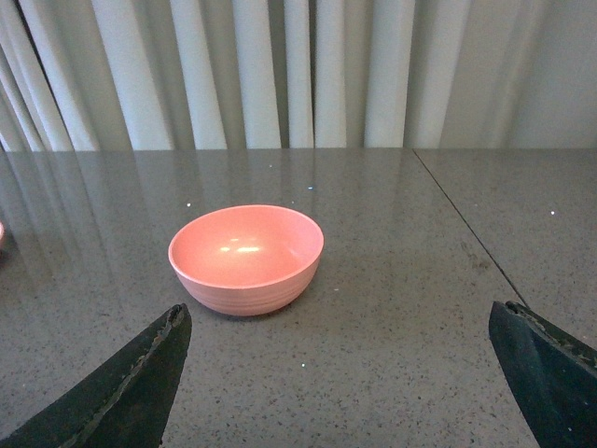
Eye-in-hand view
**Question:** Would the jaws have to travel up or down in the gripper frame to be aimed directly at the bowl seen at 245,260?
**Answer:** down

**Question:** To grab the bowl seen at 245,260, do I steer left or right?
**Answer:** left

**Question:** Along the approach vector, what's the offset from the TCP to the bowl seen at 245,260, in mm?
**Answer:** about 236 millimeters

